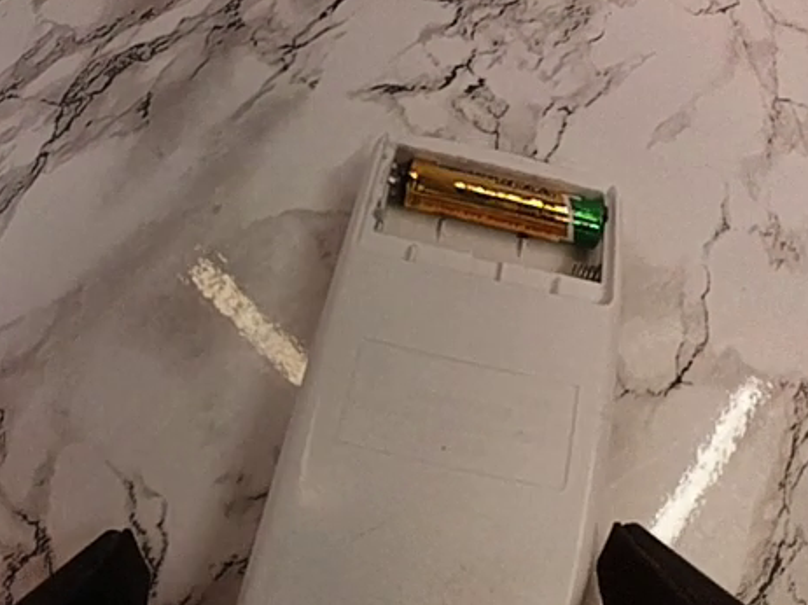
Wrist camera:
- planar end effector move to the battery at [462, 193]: Right 18 millimeters, up 51 millimeters.
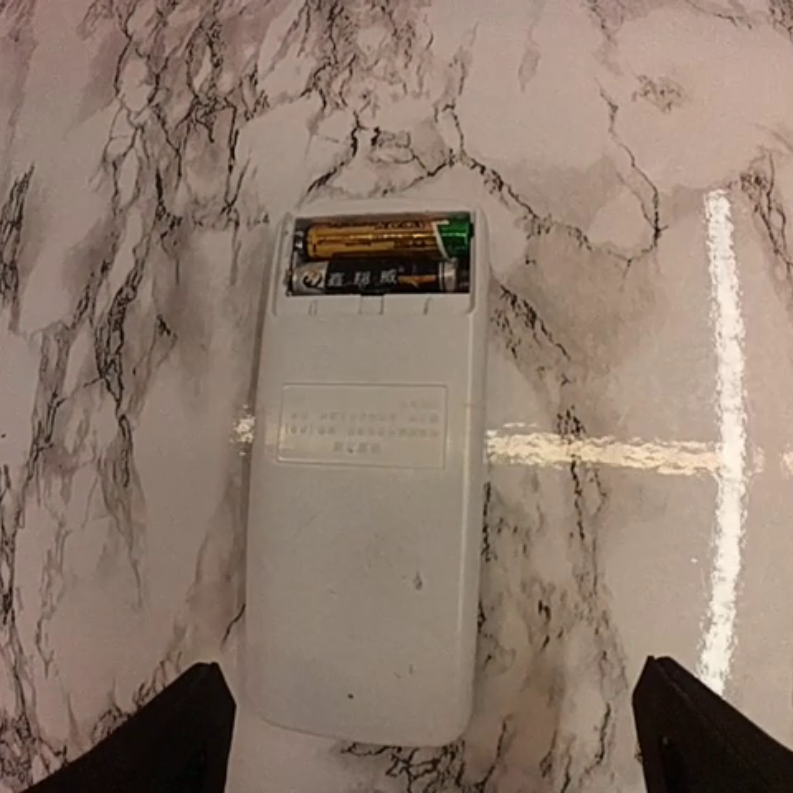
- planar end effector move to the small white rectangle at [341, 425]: Left 20 millimeters, up 33 millimeters.
